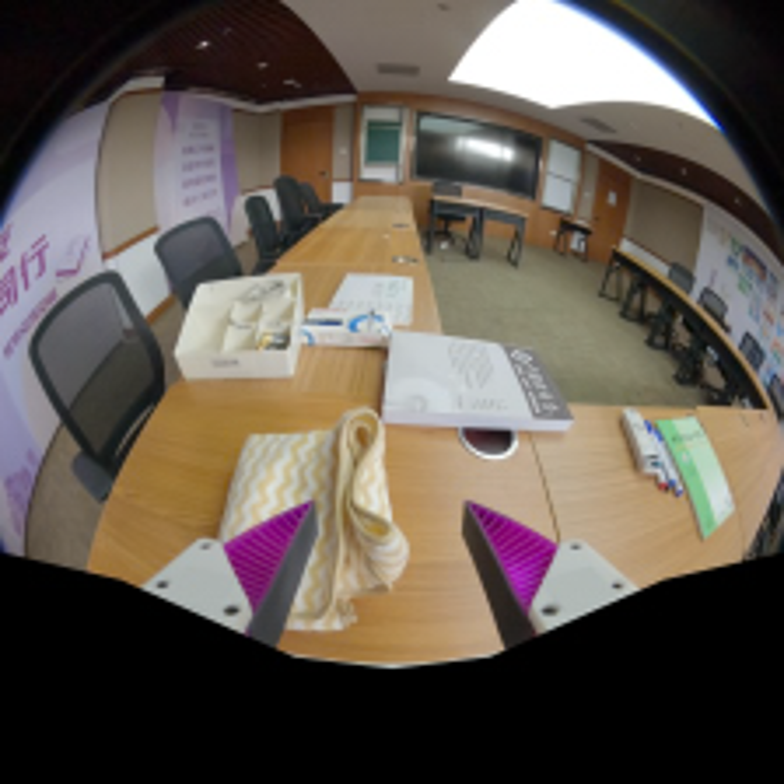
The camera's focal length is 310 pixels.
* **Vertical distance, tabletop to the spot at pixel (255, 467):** 2.9 centimetres
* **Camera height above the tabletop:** 30.8 centimetres
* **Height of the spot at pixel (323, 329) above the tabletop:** 3.1 centimetres
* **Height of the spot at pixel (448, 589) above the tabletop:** 0.0 centimetres
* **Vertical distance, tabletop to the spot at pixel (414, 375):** 2.5 centimetres
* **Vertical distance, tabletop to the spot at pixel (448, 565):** 0.0 centimetres
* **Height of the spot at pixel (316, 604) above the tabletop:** 2.8 centimetres
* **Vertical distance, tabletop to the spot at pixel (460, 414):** 2.4 centimetres
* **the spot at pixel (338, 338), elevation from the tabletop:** 1.6 centimetres
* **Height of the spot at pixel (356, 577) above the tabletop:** 4.4 centimetres
